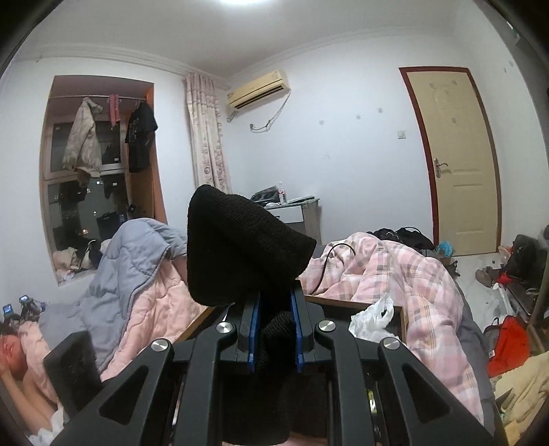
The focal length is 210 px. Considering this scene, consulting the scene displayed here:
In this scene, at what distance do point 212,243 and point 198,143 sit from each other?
7.032 feet

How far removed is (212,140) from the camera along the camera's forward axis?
80.01 inches

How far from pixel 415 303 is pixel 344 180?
74.71 inches

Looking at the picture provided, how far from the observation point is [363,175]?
195.2 cm

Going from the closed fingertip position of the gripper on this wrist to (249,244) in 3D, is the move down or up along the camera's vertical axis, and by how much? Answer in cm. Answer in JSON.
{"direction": "up", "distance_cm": 3.2}

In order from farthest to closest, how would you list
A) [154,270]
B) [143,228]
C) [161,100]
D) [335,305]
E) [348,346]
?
[161,100] > [143,228] > [154,270] > [335,305] > [348,346]

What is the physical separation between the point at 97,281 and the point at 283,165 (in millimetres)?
2166

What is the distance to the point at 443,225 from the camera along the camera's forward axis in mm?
1628

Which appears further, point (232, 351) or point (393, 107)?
point (393, 107)

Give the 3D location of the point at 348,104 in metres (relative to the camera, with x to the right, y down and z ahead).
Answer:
(0.790, -1.377, 1.810)

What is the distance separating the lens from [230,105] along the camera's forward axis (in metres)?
2.291

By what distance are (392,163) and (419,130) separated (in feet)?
1.606

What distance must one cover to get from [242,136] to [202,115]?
67.5 cm

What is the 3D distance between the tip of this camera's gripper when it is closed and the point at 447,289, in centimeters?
50.5

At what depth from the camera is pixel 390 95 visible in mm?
1559

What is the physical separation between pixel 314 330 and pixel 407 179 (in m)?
2.199

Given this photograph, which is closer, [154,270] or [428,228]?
[154,270]

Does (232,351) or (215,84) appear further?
(215,84)

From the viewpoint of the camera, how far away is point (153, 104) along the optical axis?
1514 mm

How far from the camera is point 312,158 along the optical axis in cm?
216.2

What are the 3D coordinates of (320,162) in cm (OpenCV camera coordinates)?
(51.0, -78.0, 212.6)

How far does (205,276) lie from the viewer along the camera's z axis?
0.329ft

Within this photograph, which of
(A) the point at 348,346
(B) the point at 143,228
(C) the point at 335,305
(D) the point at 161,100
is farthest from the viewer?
(D) the point at 161,100

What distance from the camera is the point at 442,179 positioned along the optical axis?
5.029ft

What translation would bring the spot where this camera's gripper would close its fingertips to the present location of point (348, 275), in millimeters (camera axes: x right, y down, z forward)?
(187, 64, 369)

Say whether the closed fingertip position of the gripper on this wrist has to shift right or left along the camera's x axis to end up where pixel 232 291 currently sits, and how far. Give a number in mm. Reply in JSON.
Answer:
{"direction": "left", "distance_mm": 21}

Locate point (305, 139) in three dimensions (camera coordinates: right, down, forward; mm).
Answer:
(355, -1047, 2139)
